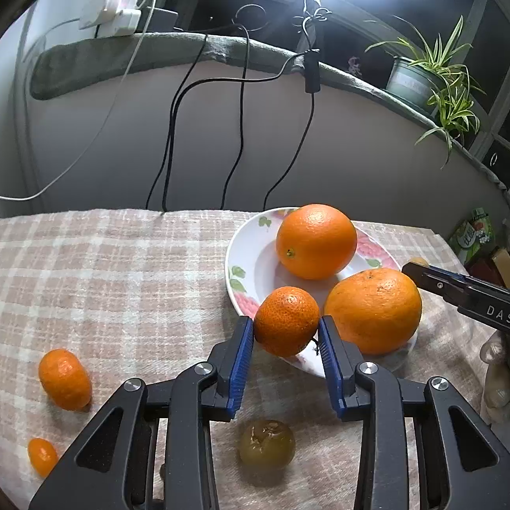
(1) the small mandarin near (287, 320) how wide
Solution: approx. 3.1cm
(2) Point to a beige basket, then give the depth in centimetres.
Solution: not visible
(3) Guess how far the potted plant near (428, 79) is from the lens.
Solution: approx. 33.1cm
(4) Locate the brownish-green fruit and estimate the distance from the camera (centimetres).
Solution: (266, 443), 10.1cm
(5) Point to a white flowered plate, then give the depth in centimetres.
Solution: (248, 259), 19.3cm
